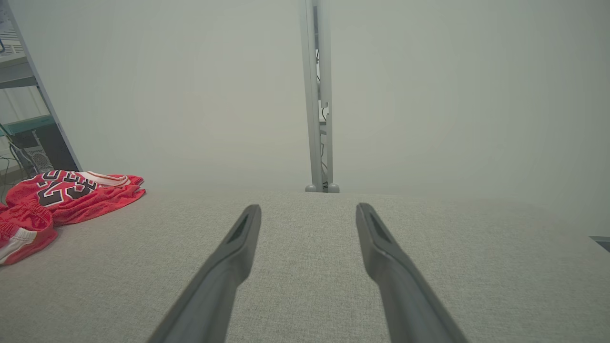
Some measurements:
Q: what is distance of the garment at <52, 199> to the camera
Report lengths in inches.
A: approximately 15.6 in
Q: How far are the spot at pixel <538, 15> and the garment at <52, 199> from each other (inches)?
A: approximately 42.1 in
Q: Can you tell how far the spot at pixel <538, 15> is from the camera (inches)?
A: approximately 19.8 in
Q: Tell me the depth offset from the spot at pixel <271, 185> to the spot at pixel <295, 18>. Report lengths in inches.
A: approximately -8.4 in
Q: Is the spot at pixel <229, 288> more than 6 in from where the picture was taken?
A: no
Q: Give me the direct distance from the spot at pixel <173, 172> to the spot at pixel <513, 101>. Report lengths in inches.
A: approximately 42.1 in
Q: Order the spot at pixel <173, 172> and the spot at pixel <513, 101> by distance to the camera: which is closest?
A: the spot at pixel <513, 101>
